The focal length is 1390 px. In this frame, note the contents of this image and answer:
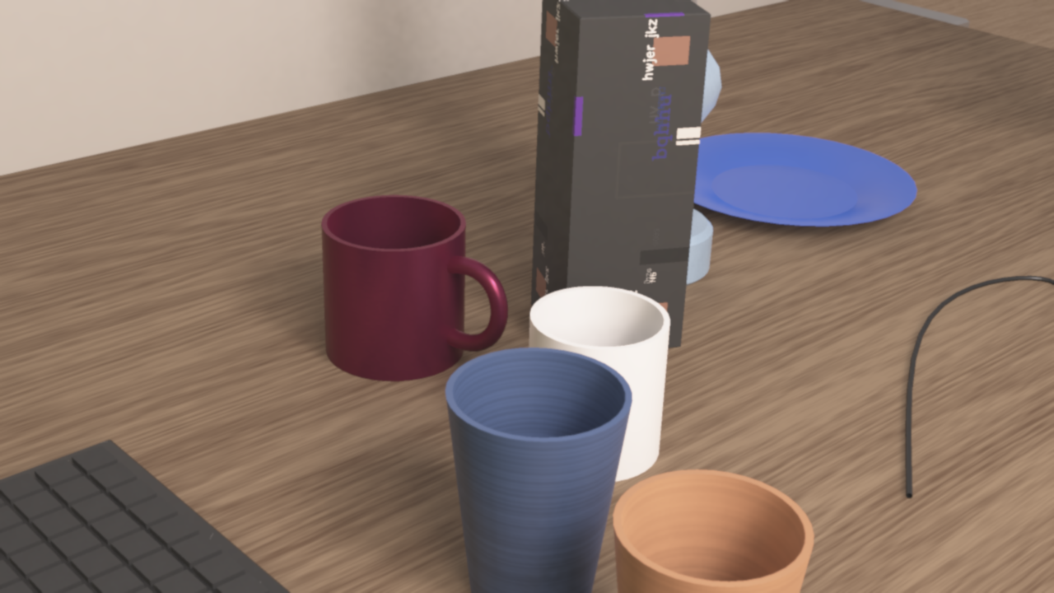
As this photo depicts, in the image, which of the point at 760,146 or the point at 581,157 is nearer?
the point at 581,157

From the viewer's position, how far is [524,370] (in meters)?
0.62

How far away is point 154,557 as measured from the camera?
61.0 centimetres

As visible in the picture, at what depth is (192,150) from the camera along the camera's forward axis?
1.11 meters

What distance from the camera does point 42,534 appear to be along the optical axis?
62.6cm

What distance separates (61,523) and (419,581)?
0.16 m

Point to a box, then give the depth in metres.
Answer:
[618,147], 0.770 metres

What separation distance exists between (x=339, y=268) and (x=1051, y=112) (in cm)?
78.5

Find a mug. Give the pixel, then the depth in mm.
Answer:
(401, 289), 766 mm

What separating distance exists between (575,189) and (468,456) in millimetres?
244

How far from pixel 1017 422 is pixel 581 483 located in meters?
0.32

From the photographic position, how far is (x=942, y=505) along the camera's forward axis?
0.70 metres

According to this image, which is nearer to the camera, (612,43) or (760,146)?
(612,43)

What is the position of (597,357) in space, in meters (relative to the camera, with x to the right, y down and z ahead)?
(0.034, 0.030, 0.674)

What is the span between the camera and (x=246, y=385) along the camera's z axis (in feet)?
2.56

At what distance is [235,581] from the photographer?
597mm

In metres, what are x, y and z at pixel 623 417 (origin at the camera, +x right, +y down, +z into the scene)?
(0.039, 0.049, 0.568)

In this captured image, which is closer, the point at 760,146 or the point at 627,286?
the point at 627,286

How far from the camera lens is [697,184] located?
1.06 metres
